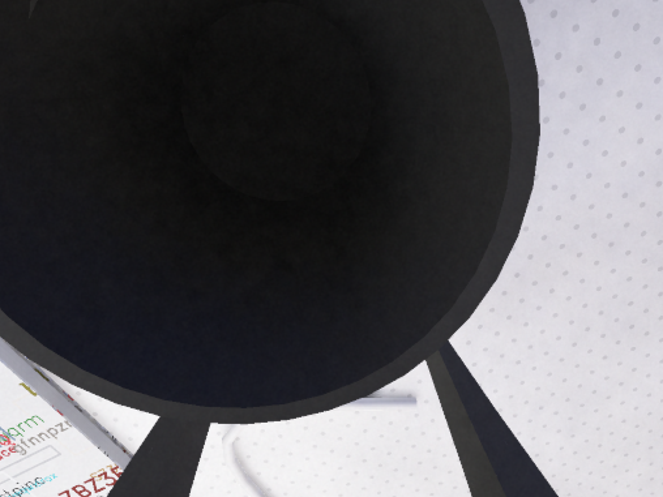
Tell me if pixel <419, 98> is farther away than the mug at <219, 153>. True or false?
false
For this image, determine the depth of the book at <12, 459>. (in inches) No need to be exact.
7 inches
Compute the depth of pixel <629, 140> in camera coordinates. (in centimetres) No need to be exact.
15 centimetres
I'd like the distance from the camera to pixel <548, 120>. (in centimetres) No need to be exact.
14 centimetres
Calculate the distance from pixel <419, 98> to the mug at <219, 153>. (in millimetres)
82 millimetres
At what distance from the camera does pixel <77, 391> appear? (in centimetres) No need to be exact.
18 centimetres
